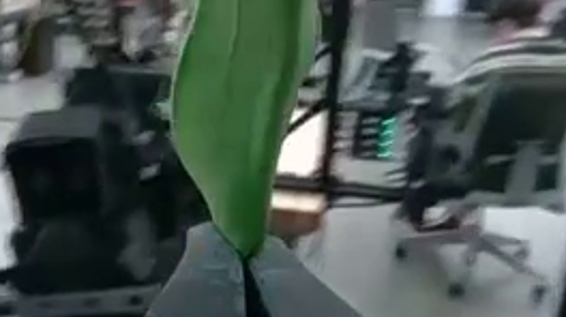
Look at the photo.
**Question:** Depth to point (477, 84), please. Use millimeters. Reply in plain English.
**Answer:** The camera is separated from point (477, 84) by 2856 millimeters.

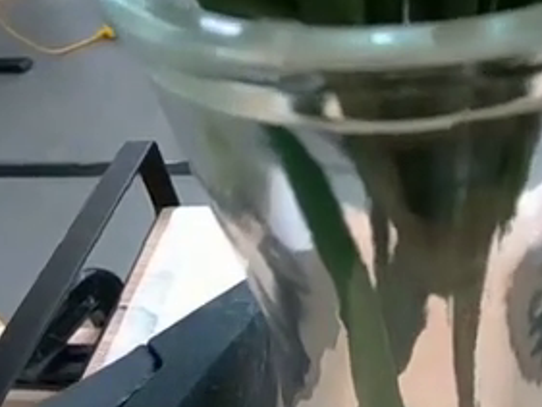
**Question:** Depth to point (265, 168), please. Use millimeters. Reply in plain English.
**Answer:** The camera is separated from point (265, 168) by 62 millimeters.

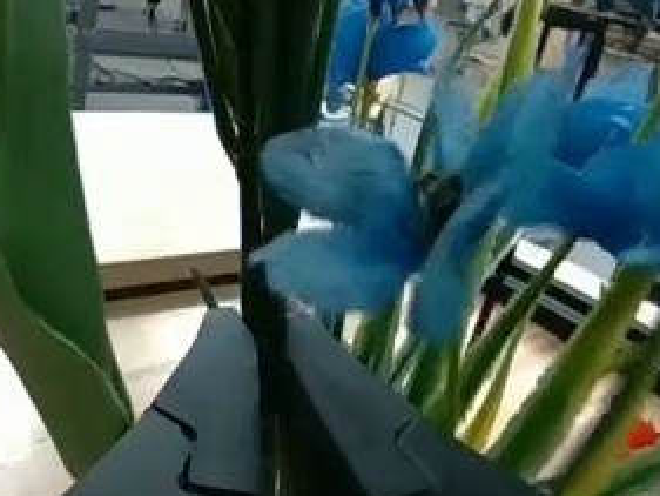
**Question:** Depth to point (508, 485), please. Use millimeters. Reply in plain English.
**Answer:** The camera is separated from point (508, 485) by 67 millimeters.

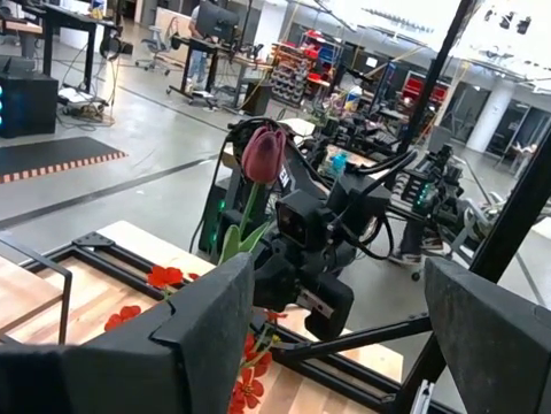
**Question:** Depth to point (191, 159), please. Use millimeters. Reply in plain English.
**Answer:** The camera is separated from point (191, 159) by 3842 millimeters.

